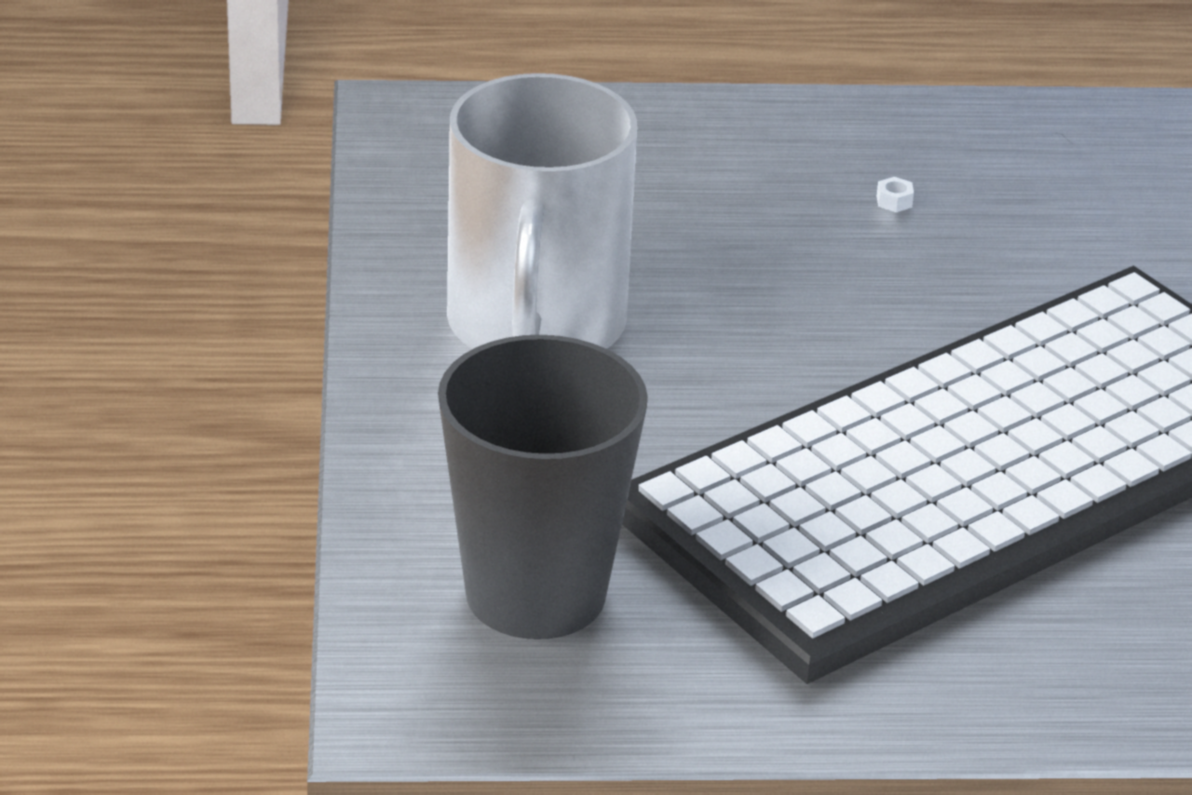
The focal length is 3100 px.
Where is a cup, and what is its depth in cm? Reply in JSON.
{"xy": [539, 503], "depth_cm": 115.6}
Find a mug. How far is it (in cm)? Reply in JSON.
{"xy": [540, 219], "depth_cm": 129.3}
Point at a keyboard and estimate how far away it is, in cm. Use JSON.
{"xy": [936, 477], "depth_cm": 127.4}
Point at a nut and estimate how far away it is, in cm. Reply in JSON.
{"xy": [895, 195], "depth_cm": 146.4}
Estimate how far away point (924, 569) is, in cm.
122.5
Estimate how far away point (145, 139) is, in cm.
270.8
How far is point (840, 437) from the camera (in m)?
1.293
